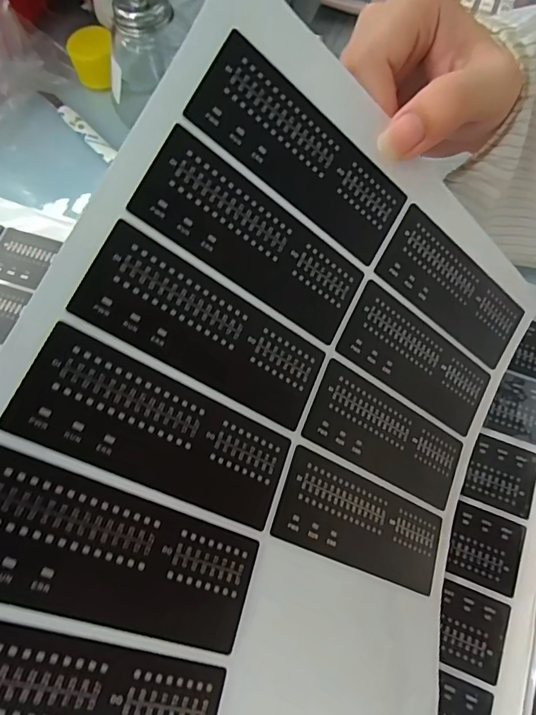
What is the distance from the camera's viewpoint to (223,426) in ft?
0.525

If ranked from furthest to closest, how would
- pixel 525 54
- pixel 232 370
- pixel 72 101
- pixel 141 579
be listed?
1. pixel 72 101
2. pixel 525 54
3. pixel 232 370
4. pixel 141 579

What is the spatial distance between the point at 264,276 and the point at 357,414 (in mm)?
72

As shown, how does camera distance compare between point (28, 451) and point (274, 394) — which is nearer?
point (28, 451)

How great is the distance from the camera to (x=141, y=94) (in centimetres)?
34.6

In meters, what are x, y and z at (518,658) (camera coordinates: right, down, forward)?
(0.130, 0.156, 0.231)

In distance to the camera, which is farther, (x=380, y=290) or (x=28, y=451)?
(x=380, y=290)

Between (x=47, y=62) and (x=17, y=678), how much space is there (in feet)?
1.431

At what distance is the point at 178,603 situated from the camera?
0.454 feet

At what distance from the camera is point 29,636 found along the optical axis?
11.5 cm

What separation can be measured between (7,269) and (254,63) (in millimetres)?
209

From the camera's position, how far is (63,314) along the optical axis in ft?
0.446

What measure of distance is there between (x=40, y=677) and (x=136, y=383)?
8.1 cm

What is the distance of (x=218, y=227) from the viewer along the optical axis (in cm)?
16.1

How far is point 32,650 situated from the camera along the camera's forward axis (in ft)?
0.375

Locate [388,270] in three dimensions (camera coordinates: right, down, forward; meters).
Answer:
(0.053, -0.038, 0.197)

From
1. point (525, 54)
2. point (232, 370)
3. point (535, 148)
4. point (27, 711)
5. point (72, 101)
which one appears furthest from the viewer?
point (72, 101)

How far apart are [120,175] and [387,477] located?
0.162m

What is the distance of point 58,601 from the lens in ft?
0.395

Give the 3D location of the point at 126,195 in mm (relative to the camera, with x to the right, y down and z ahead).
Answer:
(-46, -53, 146)

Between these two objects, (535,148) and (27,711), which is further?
(535,148)

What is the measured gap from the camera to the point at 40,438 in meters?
0.128

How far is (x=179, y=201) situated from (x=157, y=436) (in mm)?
81
